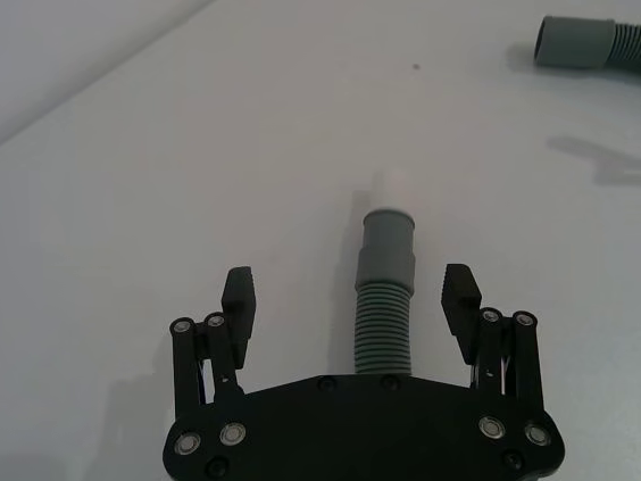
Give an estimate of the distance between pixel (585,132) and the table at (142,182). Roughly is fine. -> 242 millimeters
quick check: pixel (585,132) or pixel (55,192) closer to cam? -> Pixel (55,192)
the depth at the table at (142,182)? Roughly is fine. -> 215 millimeters
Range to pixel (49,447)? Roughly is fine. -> 158 millimeters
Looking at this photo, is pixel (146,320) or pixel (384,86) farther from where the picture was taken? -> Pixel (384,86)
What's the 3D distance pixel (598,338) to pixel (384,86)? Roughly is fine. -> 170 millimeters
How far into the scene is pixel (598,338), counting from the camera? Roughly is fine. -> 187 millimeters
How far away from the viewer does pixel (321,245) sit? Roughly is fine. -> 204 millimeters
